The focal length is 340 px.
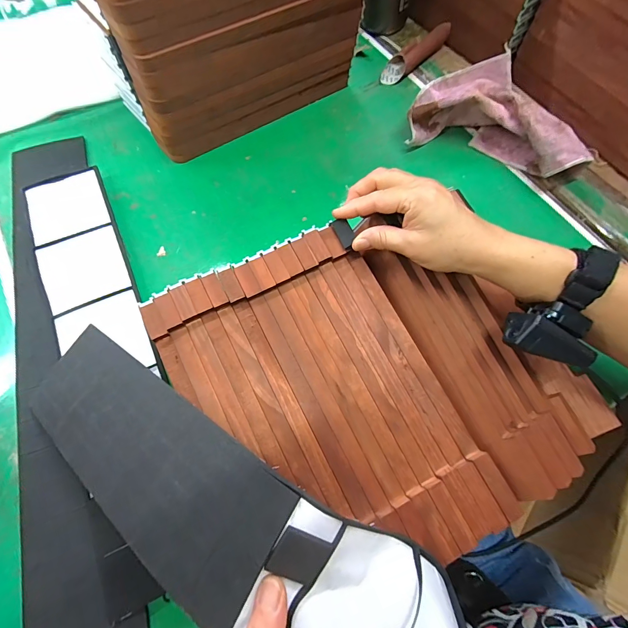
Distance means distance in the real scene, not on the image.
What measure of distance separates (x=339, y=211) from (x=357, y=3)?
1.060 feet

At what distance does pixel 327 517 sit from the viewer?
210 millimetres

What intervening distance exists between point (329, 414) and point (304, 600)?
12.6 cm

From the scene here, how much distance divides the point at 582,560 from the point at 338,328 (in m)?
0.72

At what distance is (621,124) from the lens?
1.446ft

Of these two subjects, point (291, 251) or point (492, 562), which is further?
point (492, 562)

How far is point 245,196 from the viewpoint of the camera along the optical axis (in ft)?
1.49

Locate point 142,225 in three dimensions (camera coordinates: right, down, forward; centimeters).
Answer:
(-22.1, -11.3, 42.6)

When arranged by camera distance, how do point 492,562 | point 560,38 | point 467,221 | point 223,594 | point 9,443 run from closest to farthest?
point 223,594 → point 467,221 → point 9,443 → point 492,562 → point 560,38

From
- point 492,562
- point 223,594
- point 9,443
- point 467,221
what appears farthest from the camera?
point 492,562

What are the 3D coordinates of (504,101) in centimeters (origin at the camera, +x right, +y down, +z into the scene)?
(24.3, -27.2, 44.3)

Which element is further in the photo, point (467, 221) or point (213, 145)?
point (213, 145)

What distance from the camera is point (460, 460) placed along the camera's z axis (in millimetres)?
291

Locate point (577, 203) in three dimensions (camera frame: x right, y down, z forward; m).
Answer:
(0.345, -0.144, 0.458)

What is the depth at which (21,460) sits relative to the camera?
1.028 feet

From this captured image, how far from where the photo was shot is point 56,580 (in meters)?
0.28

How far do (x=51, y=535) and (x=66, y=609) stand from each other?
0.06 meters

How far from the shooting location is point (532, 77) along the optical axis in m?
0.50

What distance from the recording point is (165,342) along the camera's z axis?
0.30 m

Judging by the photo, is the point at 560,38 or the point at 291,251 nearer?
the point at 291,251

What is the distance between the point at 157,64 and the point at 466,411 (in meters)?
0.48

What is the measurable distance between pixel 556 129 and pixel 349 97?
283mm

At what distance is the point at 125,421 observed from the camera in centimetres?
27.2
